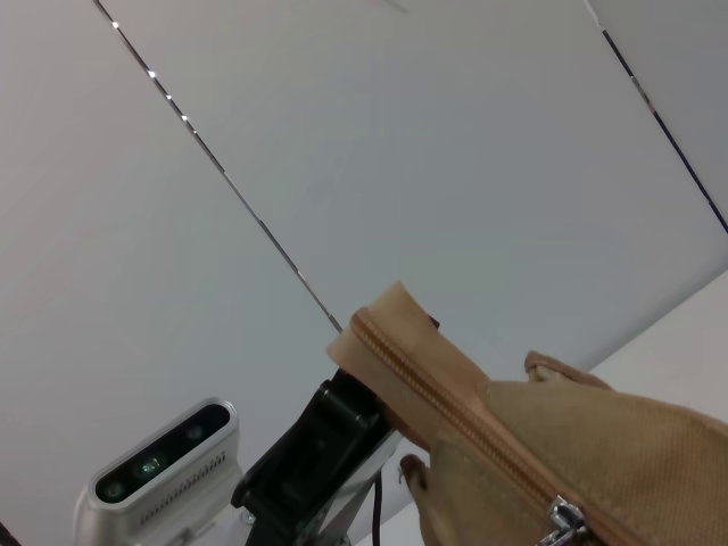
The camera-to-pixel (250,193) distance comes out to 681 millimeters.
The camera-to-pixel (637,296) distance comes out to 746 millimeters.
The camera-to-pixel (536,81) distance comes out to 712 millimeters.
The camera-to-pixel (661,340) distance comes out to 713 millimeters.
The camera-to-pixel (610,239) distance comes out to 737 millimeters.
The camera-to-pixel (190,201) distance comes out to 673 millimeters.
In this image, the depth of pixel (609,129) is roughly 727 millimeters.
